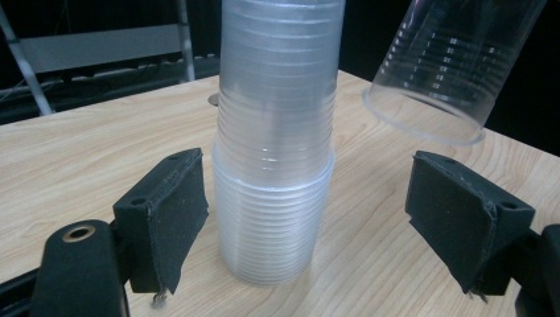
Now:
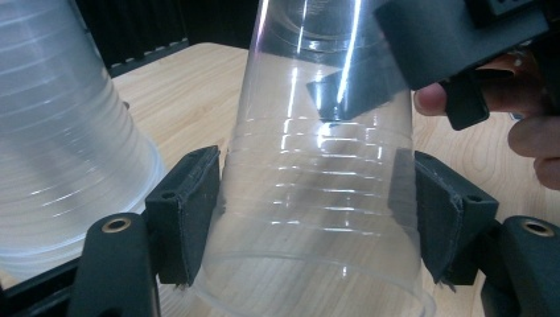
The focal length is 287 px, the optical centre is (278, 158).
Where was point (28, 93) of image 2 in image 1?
[313, 88]
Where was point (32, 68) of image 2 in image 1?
[321, 74]
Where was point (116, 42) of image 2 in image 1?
[203, 38]
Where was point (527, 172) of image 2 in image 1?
out of view
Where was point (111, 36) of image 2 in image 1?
[201, 31]
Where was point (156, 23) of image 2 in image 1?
hidden
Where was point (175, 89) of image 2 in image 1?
hidden
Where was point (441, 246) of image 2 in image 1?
on the gripper
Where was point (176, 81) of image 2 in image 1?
hidden
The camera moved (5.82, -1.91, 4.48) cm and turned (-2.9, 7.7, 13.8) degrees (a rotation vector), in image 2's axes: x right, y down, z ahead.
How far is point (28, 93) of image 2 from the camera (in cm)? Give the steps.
Match in image 1: (313, 88)
Lens distortion: small
Without the rotation = (313, 88) rotated by (2.9, -7.7, -13.8) degrees = (255, 71)
Disparity in x = 255 − 28 = 227 px
Pixels from centre = 255 − 278 = -23 px
Depth = (focal length × move right − pixels from centre × move ahead) ÷ disparity = (287 × 5.82 − (-23) × 4.48) ÷ 227 = (1670.34 − (-103.04)) ÷ 227 = 1773.38 ÷ 227 = 7.8 cm
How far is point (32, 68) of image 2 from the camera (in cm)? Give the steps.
Match in image 1: (321, 74)
Lens distortion: small
Without the rotation = (321, 74) rotated by (2.9, -7.7, -13.8) degrees = (260, 55)
Disparity in x = 260 − 32 = 228 px
Pixels from centre = 260 − 278 = -18 px
Depth = (focal length × move right − pixels from centre × move ahead) ÷ disparity = (287 × 5.82 − (-18) × 4.48) ÷ 228 = (1670.34 − (-80.64)) ÷ 228 = 1750.98 ÷ 228 = 7.7 cm
